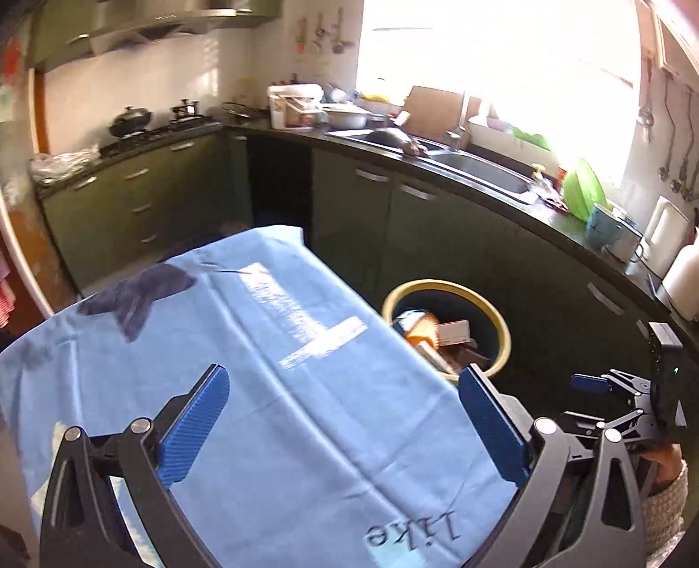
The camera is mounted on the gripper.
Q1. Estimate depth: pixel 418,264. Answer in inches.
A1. 35.8 inches

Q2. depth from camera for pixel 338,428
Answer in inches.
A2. 10.2 inches

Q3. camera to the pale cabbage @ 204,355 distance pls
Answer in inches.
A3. Not in view

